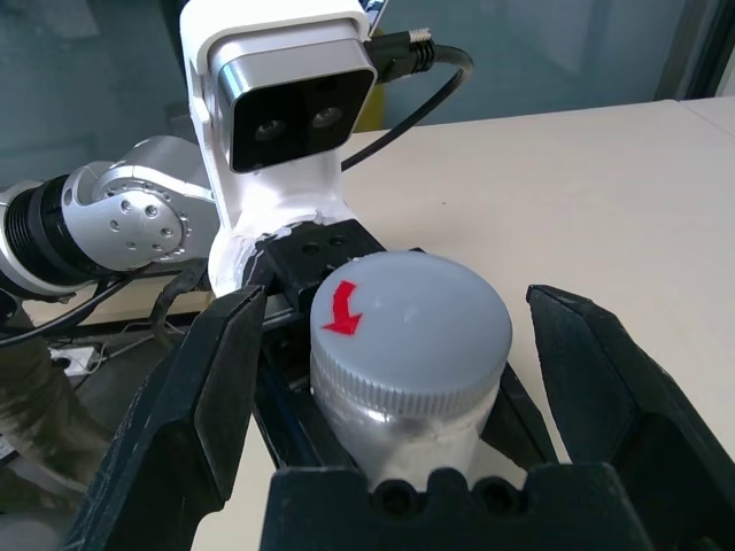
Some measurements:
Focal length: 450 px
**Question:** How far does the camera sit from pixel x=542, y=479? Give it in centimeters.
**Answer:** 6.1

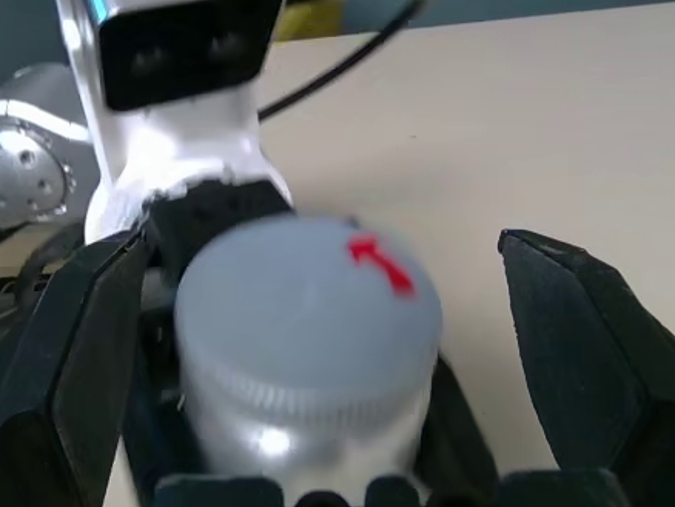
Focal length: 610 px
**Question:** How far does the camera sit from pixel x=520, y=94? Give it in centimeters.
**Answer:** 56.0

